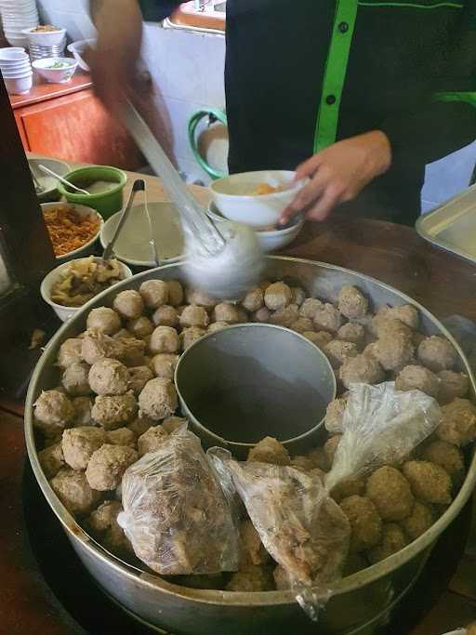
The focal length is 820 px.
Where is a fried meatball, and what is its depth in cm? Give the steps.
Pixel: (362, 522)
Endpoints: (355, 496), (369, 548)
Size in the image = sqrt((369 - 355)**2 + (548 - 496)**2) = 54 px
True size ~ 5.1 cm
Distance = focal length * true size / size in the image = 820 * 5.1 / 54 = 77.4 cm
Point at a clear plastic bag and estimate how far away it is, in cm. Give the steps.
Pixel: (178, 510)
Endpoints: (158, 451), (201, 572)
Size in the image = sqrt((201 - 158)**2 + (572 - 451)**2) = 128 px
True size ~ 11.9 cm
Distance = focal length * true size / size in the image = 820 * 11.9 / 128 = 76.2 cm
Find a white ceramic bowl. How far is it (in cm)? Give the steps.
Pixel: (251, 204)
Endpoints: (213, 201), (303, 185)
Size in the image = sqrt((303 - 213)**2 + (201 - 185)**2) = 91 px
True size ~ 12.8 cm
Distance = focal length * true size / size in the image = 820 * 12.8 / 91 = 115.3 cm
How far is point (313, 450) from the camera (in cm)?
87.1
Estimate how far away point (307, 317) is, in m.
1.035
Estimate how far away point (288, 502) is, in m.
0.762
